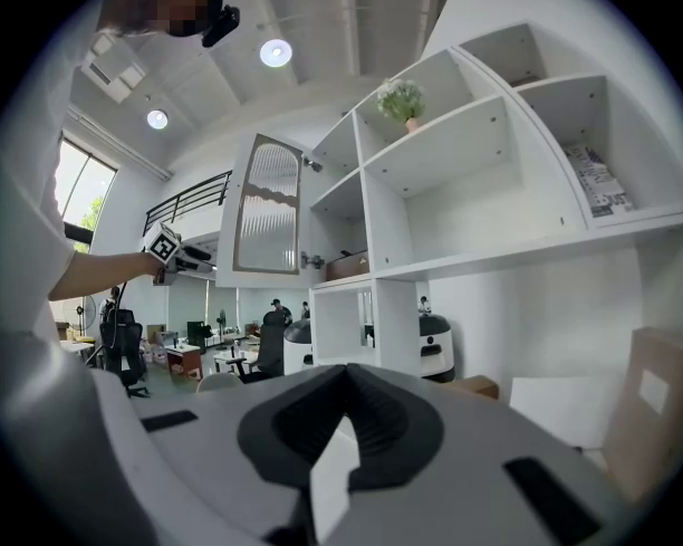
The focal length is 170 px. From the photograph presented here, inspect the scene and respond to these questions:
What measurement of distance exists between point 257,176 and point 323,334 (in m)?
0.594

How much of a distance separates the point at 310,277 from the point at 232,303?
6461 mm

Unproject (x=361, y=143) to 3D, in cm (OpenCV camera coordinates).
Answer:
(5.7, -40.1, 44.6)

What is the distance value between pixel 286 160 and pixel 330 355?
0.772 metres

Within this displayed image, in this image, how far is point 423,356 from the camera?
985mm

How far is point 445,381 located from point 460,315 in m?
0.506

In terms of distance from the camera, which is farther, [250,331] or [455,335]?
[250,331]

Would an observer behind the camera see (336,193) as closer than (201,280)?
Yes

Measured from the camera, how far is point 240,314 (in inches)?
225.53

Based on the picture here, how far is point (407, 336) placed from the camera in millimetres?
436

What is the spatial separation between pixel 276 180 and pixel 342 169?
40.0 centimetres

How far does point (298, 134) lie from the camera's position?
8.771 ft

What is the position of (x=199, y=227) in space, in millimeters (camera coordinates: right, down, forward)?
(-2420, -794, 2343)

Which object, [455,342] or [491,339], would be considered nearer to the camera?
[491,339]

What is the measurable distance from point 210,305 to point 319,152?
21.284 ft

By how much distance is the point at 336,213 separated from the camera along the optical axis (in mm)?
689

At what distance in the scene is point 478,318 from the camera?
88.6cm

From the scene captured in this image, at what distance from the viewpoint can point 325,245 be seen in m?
0.655

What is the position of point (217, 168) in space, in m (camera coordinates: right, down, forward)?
(-2.596, -2.197, 2.744)

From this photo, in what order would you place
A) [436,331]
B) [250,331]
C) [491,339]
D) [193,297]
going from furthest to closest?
1. [250,331]
2. [193,297]
3. [436,331]
4. [491,339]

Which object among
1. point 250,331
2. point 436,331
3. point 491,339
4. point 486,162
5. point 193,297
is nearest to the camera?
point 486,162

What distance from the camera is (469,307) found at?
98.9 cm

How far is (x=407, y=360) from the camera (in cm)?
42.4
